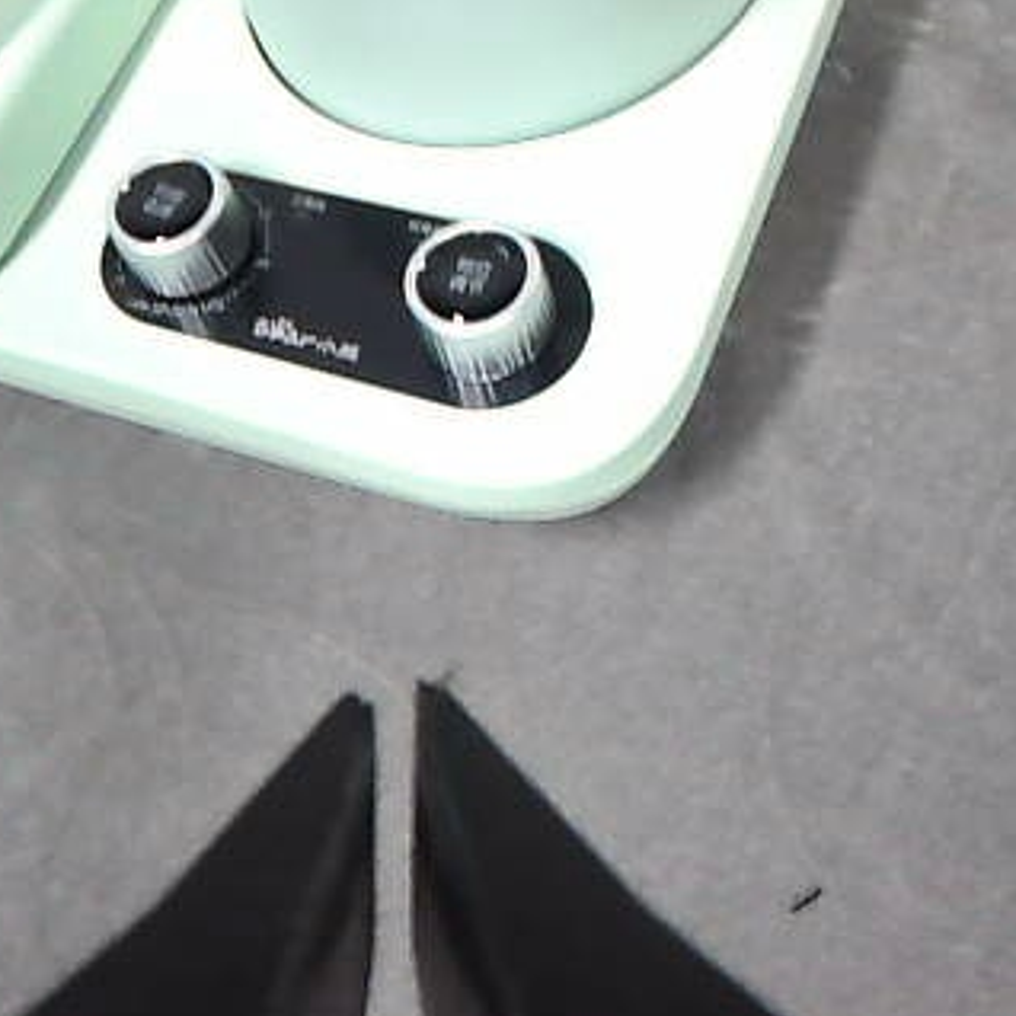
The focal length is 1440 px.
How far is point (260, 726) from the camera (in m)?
0.369
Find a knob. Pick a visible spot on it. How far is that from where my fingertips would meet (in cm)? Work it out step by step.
Where the fingertips would meet: pixel (398, 740), depth ≈ 12.3 cm
Knob: pixel (180, 215), depth ≈ 36.0 cm
Ahead = object depth − fingertip depth = 36.0 − 12.3 = 23.7 cm
Right of the fingertips ≈ -5.3 cm
Down from the fingertips ≈ -7.5 cm
Straight-line distance = √(ahead² + right² + down²) = √(23.7² + (-5.3)² + (-7.5)²) = 25.4 cm
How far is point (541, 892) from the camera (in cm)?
8.7
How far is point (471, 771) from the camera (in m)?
0.105
